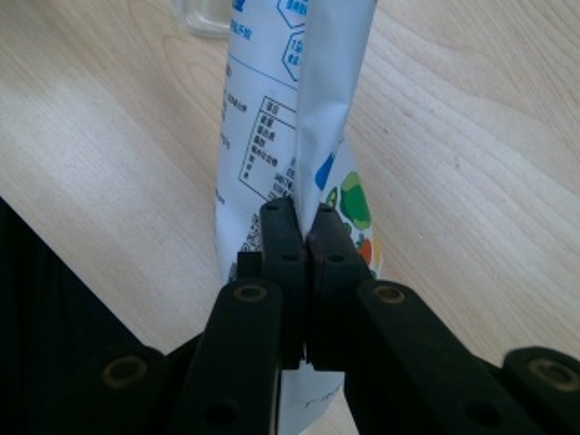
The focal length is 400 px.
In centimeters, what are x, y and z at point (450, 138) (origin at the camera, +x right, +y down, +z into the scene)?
(9.4, -4.7, 24.0)

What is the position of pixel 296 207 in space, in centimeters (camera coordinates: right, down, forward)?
(0.1, -0.3, 10.1)

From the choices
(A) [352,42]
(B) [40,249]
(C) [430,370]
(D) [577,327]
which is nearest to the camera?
(C) [430,370]

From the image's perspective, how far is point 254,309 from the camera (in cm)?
6.9

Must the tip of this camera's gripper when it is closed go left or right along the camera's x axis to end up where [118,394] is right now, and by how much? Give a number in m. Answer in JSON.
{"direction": "left", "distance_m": 0.023}

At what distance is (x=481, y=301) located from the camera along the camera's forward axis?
248 mm

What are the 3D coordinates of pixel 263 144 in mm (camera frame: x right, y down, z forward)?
(-8, -22, 119)

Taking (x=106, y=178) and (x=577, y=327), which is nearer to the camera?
(x=106, y=178)

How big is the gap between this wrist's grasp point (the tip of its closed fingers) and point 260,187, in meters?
0.023

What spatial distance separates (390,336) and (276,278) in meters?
0.026

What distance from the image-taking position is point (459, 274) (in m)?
0.246

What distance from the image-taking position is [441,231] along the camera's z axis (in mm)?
243

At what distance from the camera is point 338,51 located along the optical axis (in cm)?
8.4

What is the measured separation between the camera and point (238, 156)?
5.04 inches

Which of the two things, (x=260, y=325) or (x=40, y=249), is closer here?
(x=260, y=325)

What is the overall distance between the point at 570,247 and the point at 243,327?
255 mm

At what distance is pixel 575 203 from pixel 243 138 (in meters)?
0.222

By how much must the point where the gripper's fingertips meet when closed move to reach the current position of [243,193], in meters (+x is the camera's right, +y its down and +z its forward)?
(-0.016, -0.015, 0.018)

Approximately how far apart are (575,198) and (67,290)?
352mm

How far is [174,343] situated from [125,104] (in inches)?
5.85

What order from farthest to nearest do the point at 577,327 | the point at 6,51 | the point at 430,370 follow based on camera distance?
the point at 577,327 > the point at 6,51 > the point at 430,370

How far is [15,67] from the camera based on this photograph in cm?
22.3

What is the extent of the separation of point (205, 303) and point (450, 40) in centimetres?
21.3

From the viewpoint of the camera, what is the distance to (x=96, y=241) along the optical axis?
233 mm

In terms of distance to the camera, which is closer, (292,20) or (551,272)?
(292,20)

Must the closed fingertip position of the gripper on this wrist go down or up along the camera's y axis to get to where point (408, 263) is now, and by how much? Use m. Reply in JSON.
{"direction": "down", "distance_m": 0.021}

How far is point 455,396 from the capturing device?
0.169 ft
